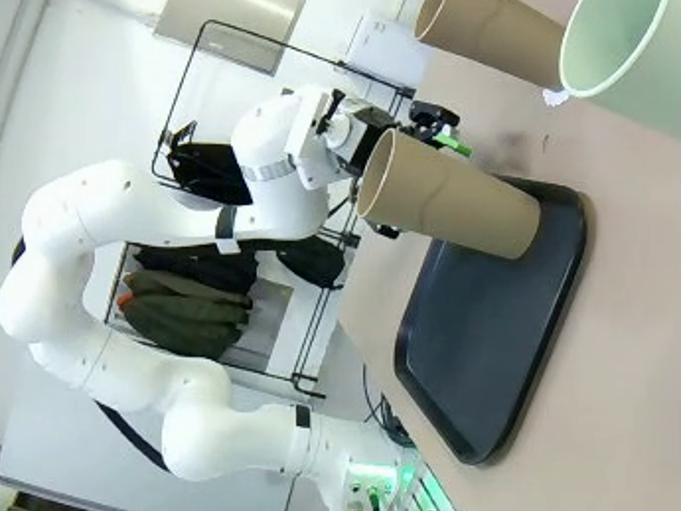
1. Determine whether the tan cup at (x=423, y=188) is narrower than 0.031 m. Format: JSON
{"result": false}
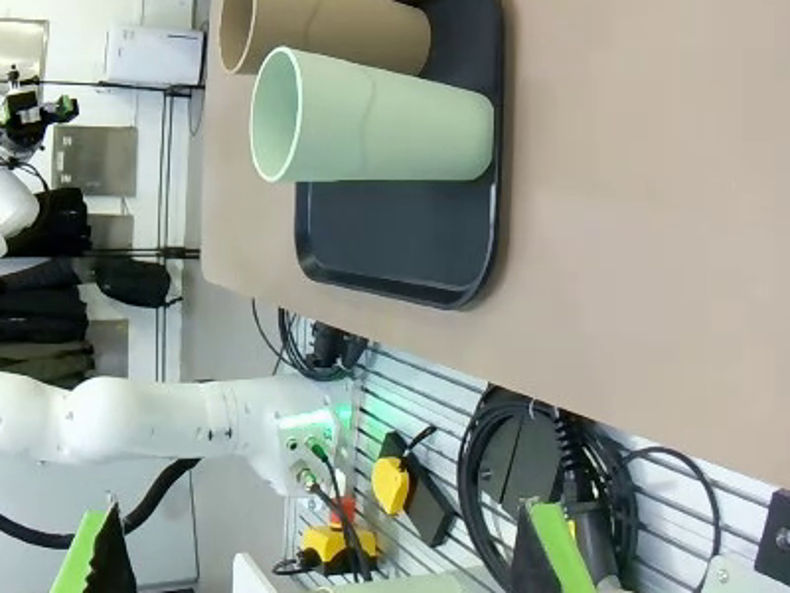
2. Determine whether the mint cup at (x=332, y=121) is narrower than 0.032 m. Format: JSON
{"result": false}
